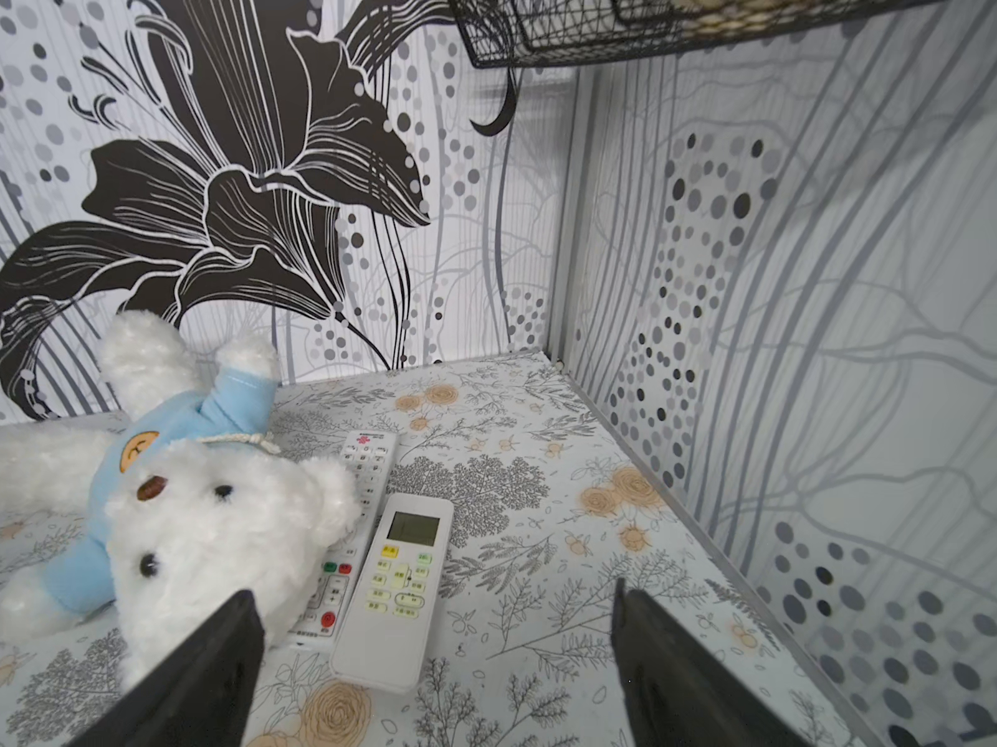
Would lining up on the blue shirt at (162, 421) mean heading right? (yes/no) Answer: no
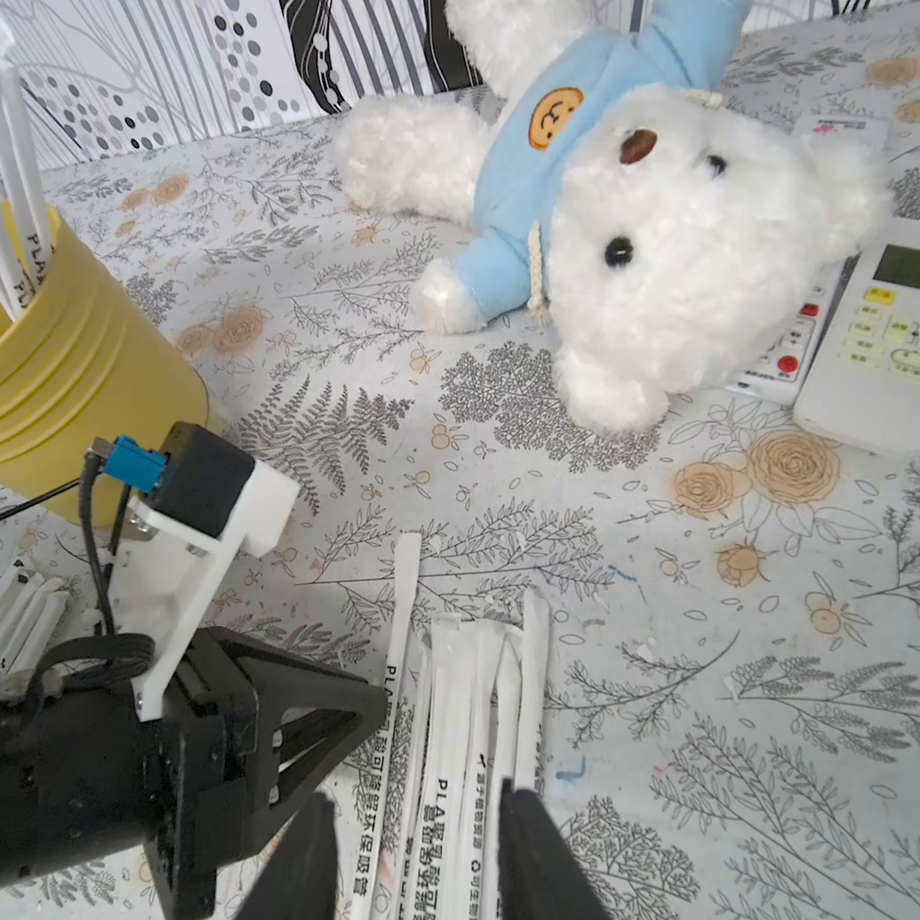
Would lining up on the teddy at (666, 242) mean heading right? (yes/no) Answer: yes
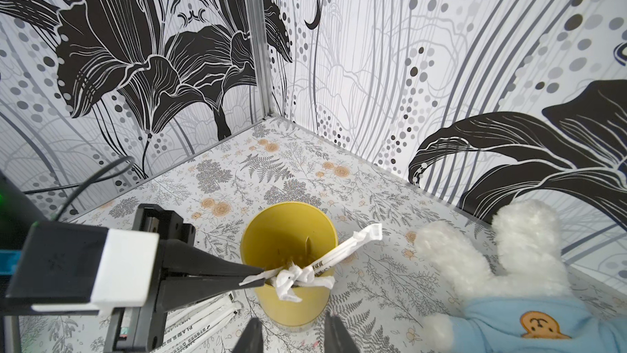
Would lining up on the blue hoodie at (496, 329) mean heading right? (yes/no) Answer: yes
